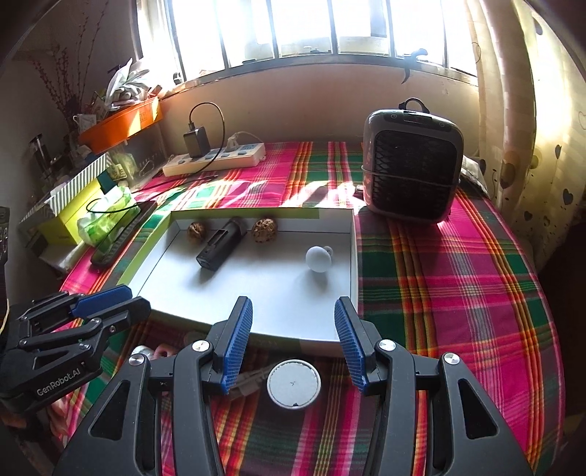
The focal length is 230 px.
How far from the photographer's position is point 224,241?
24.2 cm

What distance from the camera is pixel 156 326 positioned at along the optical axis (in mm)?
192

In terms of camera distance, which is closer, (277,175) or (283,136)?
(277,175)

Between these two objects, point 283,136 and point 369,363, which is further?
point 283,136

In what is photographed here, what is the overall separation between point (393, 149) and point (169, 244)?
0.986 feet

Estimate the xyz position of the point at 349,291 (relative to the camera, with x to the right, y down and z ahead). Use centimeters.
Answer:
(5.3, 4.2, 20.0)

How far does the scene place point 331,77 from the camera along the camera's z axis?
1.341ft

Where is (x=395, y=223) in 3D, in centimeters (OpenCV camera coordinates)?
(12.9, -2.8, 25.9)

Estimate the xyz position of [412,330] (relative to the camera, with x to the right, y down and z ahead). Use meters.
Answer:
(0.104, 0.073, 0.163)

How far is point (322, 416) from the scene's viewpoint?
0.417 feet

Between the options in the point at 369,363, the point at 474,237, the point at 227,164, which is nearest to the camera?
the point at 369,363

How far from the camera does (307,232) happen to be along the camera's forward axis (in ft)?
0.858

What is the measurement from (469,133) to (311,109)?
1.393ft

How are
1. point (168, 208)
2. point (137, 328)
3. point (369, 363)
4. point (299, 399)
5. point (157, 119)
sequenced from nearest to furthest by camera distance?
point (369, 363) → point (299, 399) → point (137, 328) → point (168, 208) → point (157, 119)

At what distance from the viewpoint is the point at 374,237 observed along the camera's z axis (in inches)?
9.71

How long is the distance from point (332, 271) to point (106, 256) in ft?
1.146

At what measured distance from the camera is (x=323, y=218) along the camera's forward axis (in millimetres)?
245

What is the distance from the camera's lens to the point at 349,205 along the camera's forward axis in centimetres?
29.4

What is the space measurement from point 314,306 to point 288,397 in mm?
90

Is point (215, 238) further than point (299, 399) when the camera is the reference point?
Yes

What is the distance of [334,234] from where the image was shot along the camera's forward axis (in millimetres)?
254

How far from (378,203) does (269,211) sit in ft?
0.424

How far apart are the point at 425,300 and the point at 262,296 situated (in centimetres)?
15.5
